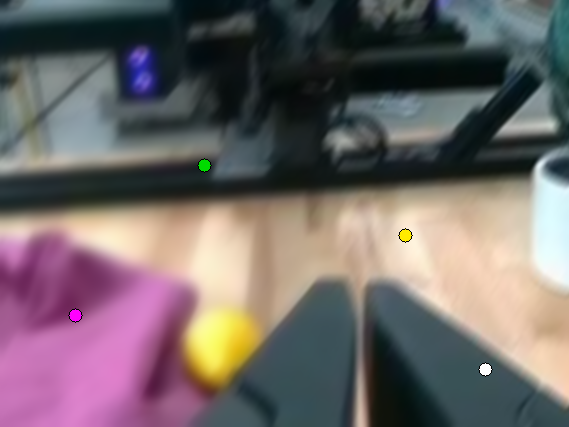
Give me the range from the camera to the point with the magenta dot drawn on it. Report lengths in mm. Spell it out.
Five hundred twelve millimetres
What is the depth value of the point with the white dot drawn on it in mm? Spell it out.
Seventy-nine millimetres
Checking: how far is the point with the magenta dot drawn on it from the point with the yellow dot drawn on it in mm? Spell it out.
Two hundred fifty-seven millimetres
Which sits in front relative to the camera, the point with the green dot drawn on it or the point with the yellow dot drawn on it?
The point with the yellow dot drawn on it
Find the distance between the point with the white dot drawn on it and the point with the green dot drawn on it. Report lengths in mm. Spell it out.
Seven hundred forty-eight millimetres
